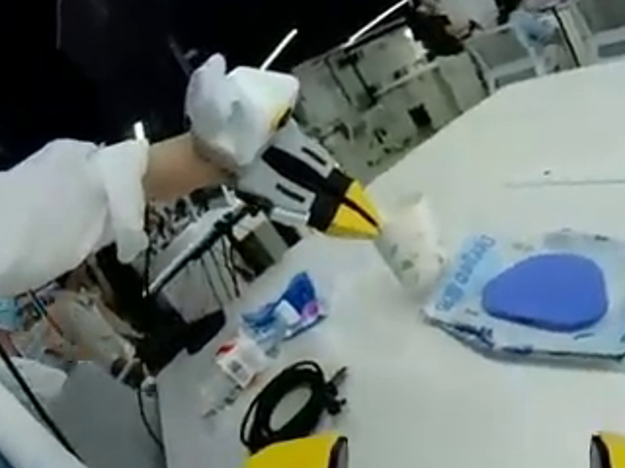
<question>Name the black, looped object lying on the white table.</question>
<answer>a coiled cable</answer>
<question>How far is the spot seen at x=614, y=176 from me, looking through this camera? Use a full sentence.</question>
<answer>Looking through the camera, the spot seen at x=614, y=176 is about 35.5 cm away.</answer>
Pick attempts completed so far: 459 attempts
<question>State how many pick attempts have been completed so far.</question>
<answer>459 attempts</answer>
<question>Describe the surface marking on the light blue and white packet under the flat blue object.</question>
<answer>It has blue lettering printed along its left side.</answer>
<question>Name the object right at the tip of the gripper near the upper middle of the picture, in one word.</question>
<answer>cup</answer>
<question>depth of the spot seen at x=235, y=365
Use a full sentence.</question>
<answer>From where the picture was taken, the spot seen at x=235, y=365 is about 46.5 cm away.</answer>
